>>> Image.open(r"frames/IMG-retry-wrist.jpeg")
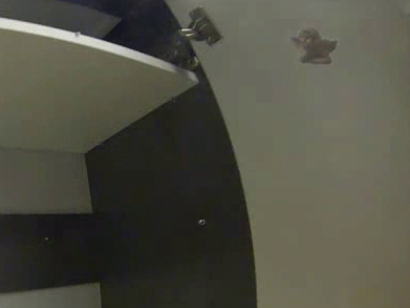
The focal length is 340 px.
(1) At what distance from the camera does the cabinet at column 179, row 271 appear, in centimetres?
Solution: It's roughly 37.2 centimeters from the lens.
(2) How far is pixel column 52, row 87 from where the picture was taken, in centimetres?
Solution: Around 32.7 centimeters.
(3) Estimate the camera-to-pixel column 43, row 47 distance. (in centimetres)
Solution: Roughly 26.4 centimeters.
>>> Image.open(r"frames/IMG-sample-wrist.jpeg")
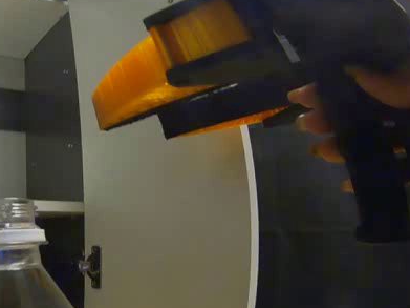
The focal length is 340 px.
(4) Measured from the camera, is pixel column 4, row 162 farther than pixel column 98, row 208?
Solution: Yep.
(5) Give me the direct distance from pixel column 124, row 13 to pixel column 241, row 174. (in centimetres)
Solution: About 30.0 centimeters, straight-line.
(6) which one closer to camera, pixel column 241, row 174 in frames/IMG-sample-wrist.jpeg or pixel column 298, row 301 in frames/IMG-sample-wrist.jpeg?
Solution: pixel column 241, row 174 in frames/IMG-sample-wrist.jpeg
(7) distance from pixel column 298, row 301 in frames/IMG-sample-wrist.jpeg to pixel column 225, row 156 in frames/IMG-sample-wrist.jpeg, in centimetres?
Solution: Best guess: 86.2 centimeters.
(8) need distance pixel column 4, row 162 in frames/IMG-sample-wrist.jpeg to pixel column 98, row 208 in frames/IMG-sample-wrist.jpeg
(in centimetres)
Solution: I get 35.4 centimeters.
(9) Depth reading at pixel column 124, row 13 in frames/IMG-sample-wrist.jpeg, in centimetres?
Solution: 43.5 centimeters.
